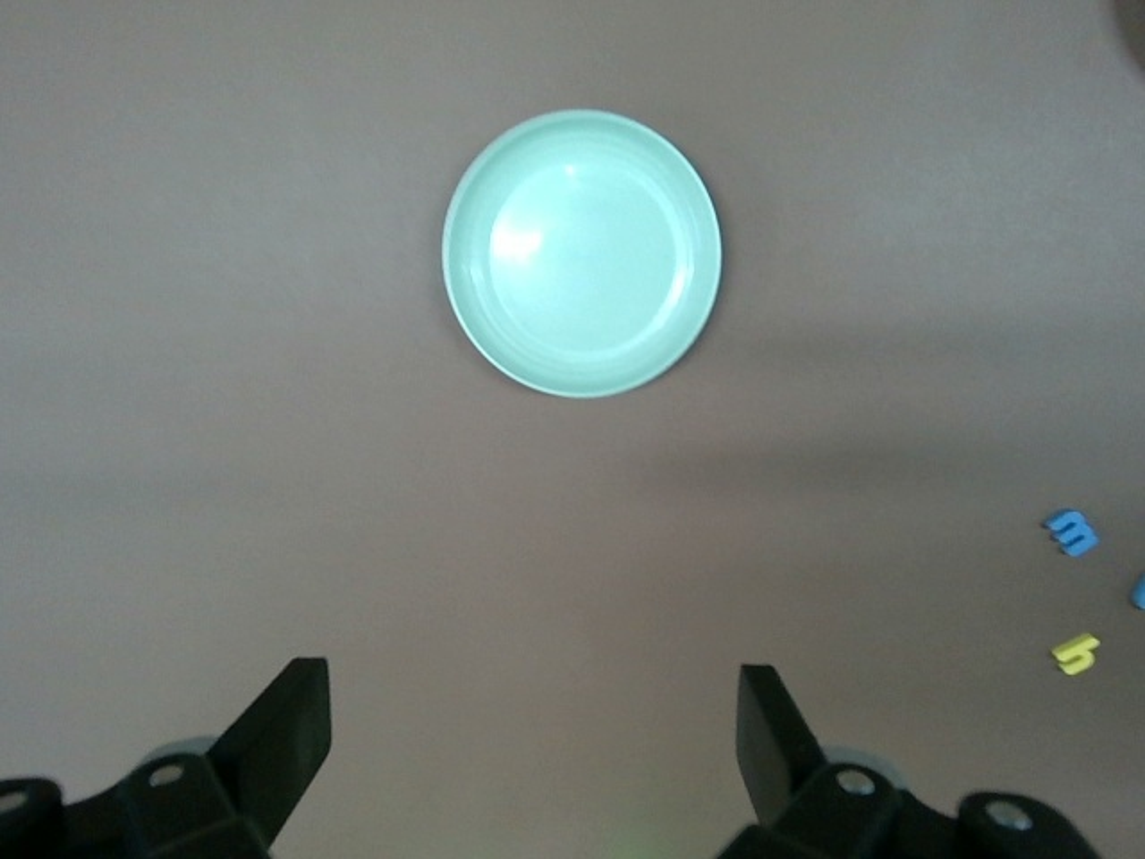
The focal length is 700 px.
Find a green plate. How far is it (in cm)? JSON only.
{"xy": [582, 251], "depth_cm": 51.6}
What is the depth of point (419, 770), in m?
0.627
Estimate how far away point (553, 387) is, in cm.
52.2
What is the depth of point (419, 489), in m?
0.567
